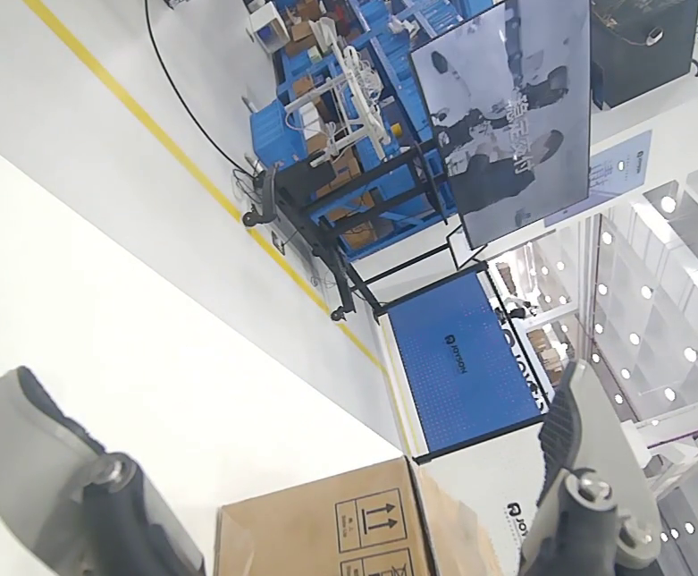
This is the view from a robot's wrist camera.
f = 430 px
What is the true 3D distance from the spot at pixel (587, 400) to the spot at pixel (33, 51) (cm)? 181.2 centimetres.
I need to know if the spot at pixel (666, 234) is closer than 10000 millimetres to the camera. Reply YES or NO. YES.
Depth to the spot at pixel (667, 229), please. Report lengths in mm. 4843 millimetres.
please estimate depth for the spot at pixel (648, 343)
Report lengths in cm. 566.5 centimetres.
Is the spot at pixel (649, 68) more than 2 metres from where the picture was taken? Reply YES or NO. YES.
